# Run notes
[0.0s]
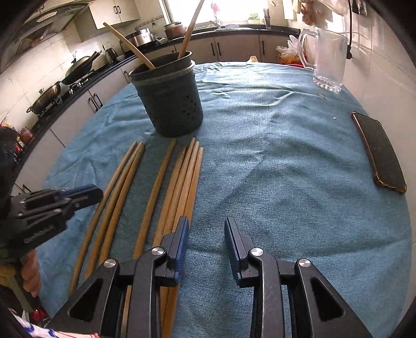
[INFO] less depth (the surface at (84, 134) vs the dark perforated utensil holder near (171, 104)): The dark perforated utensil holder near (171, 104).
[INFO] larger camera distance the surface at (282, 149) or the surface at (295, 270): The surface at (282, 149).
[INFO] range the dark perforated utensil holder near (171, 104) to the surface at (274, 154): 130 millimetres.
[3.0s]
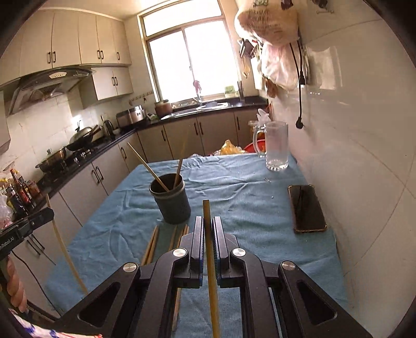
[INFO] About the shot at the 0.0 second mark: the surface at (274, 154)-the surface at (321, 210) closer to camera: The surface at (321, 210).
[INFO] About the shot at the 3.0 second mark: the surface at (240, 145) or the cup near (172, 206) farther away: The surface at (240, 145).
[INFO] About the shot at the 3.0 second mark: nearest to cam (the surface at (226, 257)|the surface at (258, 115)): The surface at (226, 257).
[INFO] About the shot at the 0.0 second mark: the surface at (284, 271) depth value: 64 millimetres.
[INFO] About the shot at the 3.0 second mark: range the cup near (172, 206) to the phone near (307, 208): 318 millimetres.
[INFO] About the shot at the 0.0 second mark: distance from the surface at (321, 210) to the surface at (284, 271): 90 millimetres.
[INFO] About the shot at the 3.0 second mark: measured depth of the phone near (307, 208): 321 millimetres.
